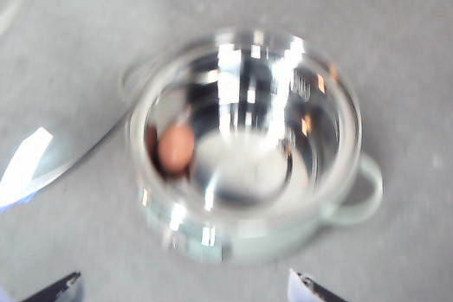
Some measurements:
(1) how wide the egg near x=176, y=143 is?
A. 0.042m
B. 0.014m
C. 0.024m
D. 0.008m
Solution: A
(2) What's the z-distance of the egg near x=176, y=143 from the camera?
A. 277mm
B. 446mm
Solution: B
